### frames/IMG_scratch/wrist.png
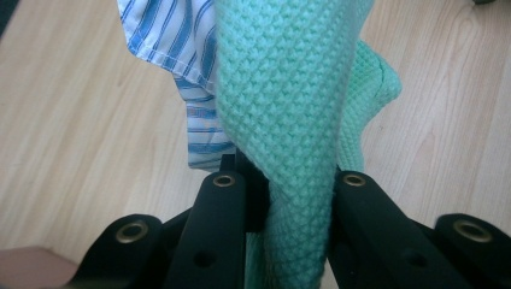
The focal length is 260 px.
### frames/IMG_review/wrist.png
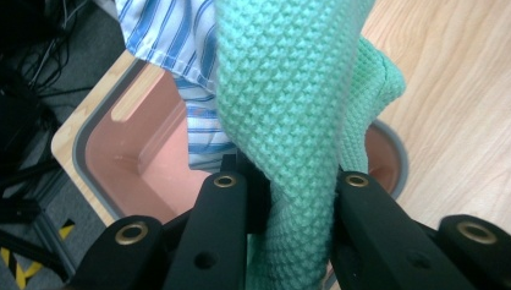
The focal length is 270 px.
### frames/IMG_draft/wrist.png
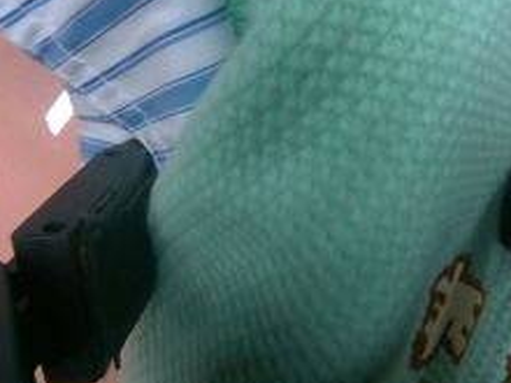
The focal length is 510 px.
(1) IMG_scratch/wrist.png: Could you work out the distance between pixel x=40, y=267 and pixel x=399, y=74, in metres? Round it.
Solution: 0.35 m
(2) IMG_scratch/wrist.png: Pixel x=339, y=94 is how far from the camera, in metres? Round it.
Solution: 0.07 m
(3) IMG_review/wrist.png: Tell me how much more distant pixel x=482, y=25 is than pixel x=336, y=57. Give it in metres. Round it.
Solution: 0.20 m
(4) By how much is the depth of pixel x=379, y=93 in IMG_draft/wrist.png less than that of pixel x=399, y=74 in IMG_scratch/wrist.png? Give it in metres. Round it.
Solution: 0.16 m
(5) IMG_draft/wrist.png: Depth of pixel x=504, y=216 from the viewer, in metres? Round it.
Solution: 0.09 m
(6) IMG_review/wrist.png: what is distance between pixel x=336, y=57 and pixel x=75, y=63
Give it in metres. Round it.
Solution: 1.67 m
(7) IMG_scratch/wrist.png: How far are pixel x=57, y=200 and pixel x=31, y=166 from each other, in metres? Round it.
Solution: 0.05 m
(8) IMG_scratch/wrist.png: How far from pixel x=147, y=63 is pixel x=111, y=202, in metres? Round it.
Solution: 0.14 m
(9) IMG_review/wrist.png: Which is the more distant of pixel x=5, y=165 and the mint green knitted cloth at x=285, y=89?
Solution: Pixel x=5, y=165
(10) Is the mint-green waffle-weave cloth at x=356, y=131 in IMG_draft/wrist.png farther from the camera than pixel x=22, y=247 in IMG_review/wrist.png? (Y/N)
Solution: N
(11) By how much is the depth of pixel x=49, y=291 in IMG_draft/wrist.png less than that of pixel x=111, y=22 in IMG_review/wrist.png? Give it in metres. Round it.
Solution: 1.31 m
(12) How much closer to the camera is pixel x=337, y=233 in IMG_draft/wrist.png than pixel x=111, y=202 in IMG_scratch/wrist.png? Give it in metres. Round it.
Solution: 0.18 m
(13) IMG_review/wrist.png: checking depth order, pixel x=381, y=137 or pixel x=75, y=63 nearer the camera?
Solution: Pixel x=381, y=137
